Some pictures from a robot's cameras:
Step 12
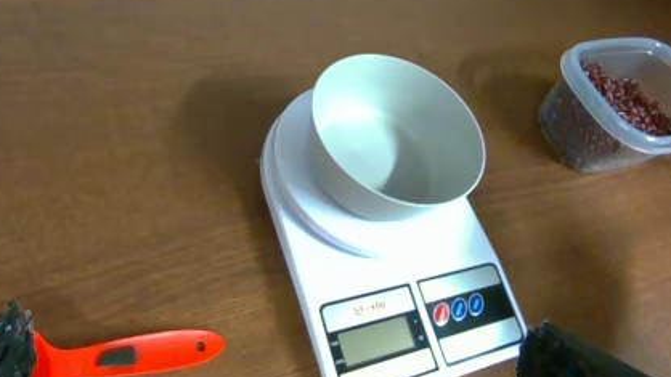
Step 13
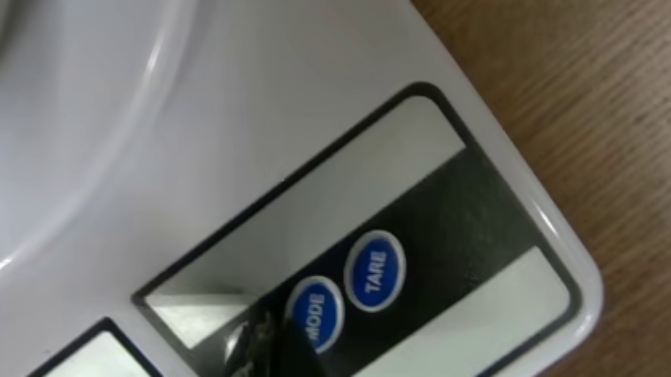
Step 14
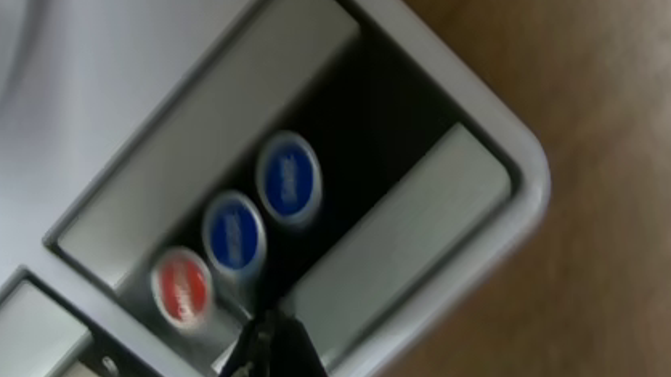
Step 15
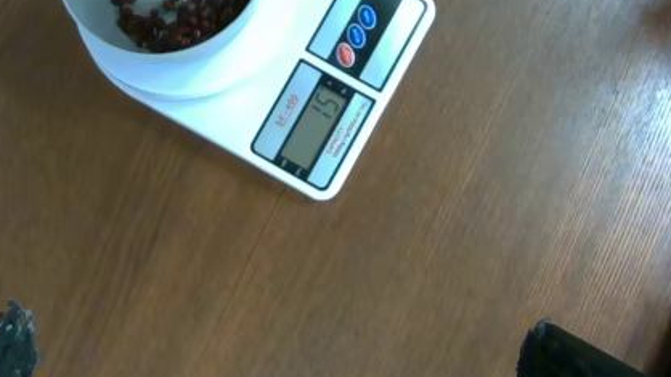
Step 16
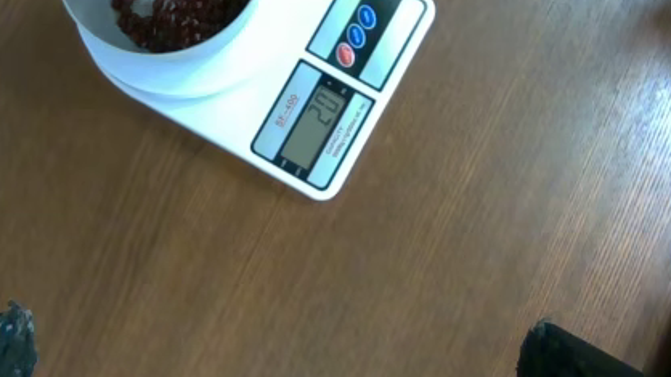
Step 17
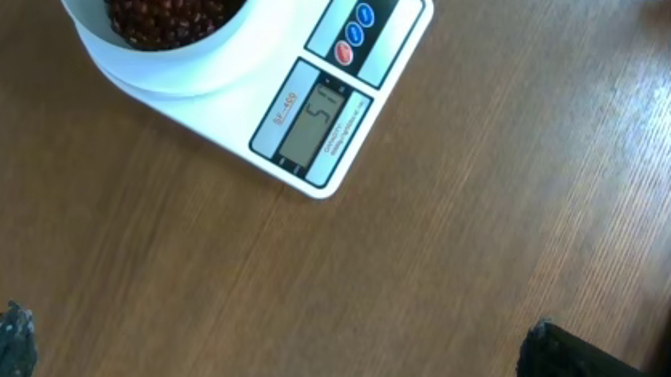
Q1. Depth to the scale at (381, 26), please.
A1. The image puts the scale at (381, 26) at a depth of 13.3 in.

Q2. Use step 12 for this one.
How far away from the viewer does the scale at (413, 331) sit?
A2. In camera coordinates, the scale at (413, 331) has a depth of 13.5 in.

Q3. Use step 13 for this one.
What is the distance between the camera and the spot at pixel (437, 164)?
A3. The spot at pixel (437, 164) appears at a camera distance of 3.8 in.

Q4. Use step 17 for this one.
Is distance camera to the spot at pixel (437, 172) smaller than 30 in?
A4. yes

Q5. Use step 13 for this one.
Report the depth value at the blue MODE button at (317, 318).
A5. Measured from the camera, the blue MODE button at (317, 318) is 4.0 in away.

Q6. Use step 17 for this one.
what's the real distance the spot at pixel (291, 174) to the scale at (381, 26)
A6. The direct distance between the spot at pixel (291, 174) and the scale at (381, 26) works out to 4.4 in.

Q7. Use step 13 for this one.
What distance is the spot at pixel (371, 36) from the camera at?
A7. By my estimate, the spot at pixel (371, 36) is 3.6 in from the camera.

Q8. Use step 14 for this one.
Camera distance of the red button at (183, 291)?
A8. The distance between the lens and the red button at (183, 291) is 3.7 in.

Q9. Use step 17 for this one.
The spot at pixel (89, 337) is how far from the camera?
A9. Seen from the camera, the spot at pixel (89, 337) lies at a depth of 13.2 in.

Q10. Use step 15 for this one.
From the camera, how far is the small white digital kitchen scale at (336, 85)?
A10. The distance between the lens and the small white digital kitchen scale at (336, 85) is 13.2 in.

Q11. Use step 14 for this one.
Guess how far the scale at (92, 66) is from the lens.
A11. The scale at (92, 66) is at a depth of 3.3 in.

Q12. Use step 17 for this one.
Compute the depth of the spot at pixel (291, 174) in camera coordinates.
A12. The camera is separated from the spot at pixel (291, 174) by 12.9 in.

